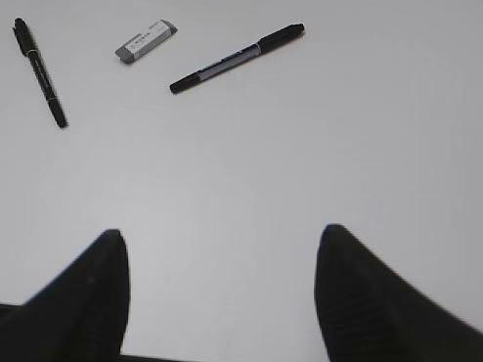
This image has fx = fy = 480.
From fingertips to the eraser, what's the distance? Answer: 14.1 inches
